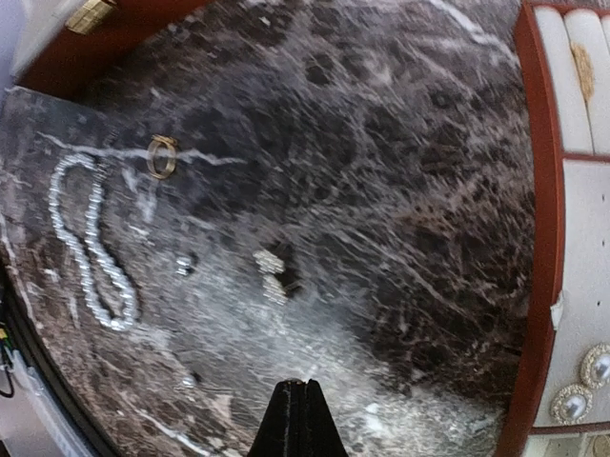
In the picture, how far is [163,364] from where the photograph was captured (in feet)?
0.56

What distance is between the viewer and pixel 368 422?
0.398 ft

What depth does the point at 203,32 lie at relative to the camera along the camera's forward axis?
16.6 centimetres

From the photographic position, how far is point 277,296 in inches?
5.09

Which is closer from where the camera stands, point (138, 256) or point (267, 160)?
point (267, 160)

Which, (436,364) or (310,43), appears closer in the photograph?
(436,364)

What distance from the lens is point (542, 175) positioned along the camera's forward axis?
8.9 cm

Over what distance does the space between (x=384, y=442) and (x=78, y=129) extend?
0.29 m

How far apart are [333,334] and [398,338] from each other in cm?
2.7

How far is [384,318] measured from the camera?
0.398ft

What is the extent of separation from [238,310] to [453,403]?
0.339 ft

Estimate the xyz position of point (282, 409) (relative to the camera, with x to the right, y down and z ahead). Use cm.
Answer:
(-0.3, 4.6, 7.5)

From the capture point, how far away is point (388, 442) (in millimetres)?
117

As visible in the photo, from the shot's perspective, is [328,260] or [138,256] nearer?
[328,260]

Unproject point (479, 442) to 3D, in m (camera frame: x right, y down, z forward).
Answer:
(0.076, 0.089, 0.101)

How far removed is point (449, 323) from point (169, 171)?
0.511ft

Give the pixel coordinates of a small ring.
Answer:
(162,156)

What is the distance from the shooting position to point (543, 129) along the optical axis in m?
0.09
